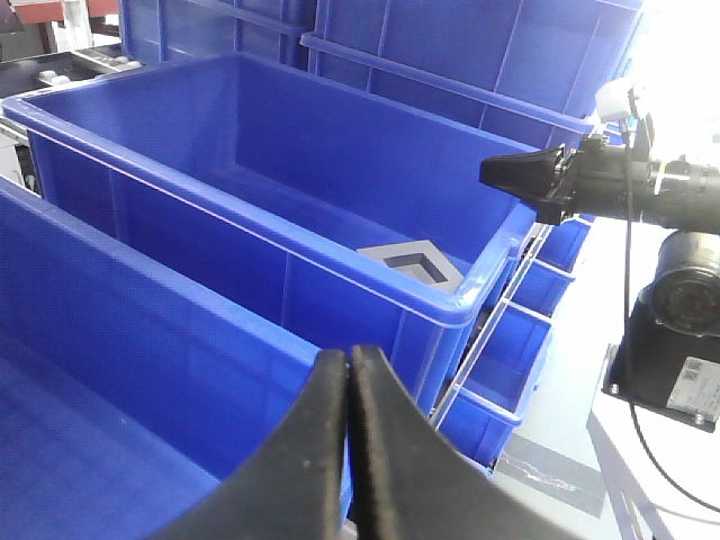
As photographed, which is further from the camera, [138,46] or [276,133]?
[138,46]

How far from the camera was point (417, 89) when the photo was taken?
824mm

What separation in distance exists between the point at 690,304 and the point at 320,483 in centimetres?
45.5

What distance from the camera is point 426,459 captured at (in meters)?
0.076

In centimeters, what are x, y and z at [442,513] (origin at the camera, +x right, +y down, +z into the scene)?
(1.1, 3.0, 6.3)

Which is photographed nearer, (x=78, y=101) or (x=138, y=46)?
(x=78, y=101)

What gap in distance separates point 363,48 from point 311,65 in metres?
0.102

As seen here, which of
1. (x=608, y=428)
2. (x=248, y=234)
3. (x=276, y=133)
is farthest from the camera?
(x=276, y=133)

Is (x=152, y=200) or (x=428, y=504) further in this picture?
(x=152, y=200)

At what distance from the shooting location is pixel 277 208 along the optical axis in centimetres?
75.8

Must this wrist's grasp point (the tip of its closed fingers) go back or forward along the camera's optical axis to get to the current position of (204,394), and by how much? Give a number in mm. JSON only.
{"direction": "forward", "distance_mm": 262}

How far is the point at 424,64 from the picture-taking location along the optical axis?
80.4 centimetres

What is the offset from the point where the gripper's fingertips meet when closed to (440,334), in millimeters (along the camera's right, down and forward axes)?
(62, 31, 258)

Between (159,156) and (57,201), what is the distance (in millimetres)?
172

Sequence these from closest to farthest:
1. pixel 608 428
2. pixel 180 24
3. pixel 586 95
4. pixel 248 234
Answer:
pixel 248 234 → pixel 608 428 → pixel 586 95 → pixel 180 24

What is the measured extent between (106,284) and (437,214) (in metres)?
0.442

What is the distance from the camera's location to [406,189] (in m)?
0.727

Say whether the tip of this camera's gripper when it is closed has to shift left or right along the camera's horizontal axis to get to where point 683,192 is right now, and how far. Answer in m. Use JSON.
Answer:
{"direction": "right", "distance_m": 0.255}

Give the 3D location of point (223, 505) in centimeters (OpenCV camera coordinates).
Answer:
(-1.4, 3.0, 6.4)

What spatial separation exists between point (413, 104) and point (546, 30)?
0.688 ft

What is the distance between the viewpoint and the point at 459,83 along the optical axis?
2.587ft

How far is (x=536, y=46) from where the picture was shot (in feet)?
2.350

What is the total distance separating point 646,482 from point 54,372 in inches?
20.49

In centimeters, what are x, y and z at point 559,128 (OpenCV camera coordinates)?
(27.9, -15.4, 74.0)

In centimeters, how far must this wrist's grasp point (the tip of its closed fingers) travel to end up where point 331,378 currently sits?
2.2

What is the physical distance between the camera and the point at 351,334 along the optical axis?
1.400ft

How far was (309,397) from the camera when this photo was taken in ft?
0.308
